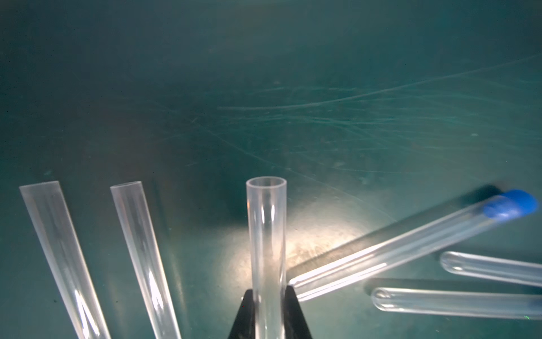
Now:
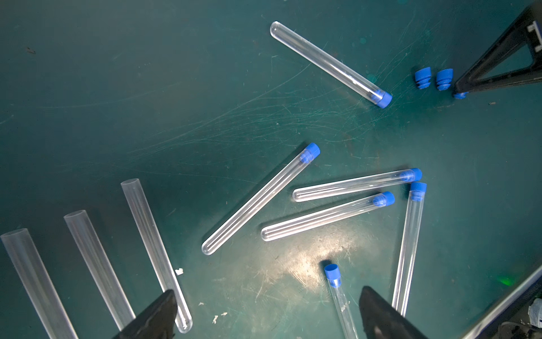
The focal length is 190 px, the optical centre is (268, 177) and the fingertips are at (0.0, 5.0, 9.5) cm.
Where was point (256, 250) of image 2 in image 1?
[353, 309]
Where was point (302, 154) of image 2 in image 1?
[496, 204]
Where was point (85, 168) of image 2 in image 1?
[152, 116]
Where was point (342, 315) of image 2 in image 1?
out of view
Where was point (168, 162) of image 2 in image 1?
[278, 145]
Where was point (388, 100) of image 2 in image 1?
out of view
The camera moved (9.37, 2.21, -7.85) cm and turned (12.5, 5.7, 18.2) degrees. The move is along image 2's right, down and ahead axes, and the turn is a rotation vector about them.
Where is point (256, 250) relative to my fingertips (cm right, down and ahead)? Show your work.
Match in image 1: (353, 309)
Lens distortion: small
Corrected for the turn = (353, 309) rotated by (-12.5, -5.7, -18.2) degrees = (392, 334)
Shift in x = 392 − 256 = 136 px
Pixels from centre = 392 − 268 = 124 px
Depth = (focal length × move right − pixels from centre × move ahead) / shift = (190 × 9.37 − 124 × (-7.85)) / 136 = (1780.3 − (-973.4)) / 136 = 2753.7 / 136 = 20.2 cm
Right of the camera ≈ -1.3 cm
Down from the camera ≈ 7.2 cm
Offset = (right, down, depth) − fingertips = (-1.3, 7.2, 20.2) − (0.0, 5.0, 9.5) = (-1.3, 2.2, 10.7) cm
Would closing now pinch that exact spot? no
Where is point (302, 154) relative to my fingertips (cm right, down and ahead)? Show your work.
Match in image 1: (496, 204)
Lens distortion: small
Corrected for the turn = (496, 204) rotated by (-12.5, -5.7, -18.2) degrees = (461, 177)
Shift in x = 461 − 302 = 159 px
Pixels from centre = 461 − 268 = 193 px
Depth = (focal length × move right − pixels from centre × move ahead) / shift = (190 × 9.37 − 193 × (-7.85)) / 159 = (1780.3 − (-1515.05)) / 159 = 3295.35 / 159 = 20.7 cm
Right of the camera ≈ 3.8 cm
Down from the camera ≈ -2.3 cm
Offset = (right, down, depth) − fingertips = (3.8, -2.3, 20.7) − (0.0, 5.0, 9.5) = (3.8, -7.3, 11.2) cm
Would closing now pinch that exact spot? no
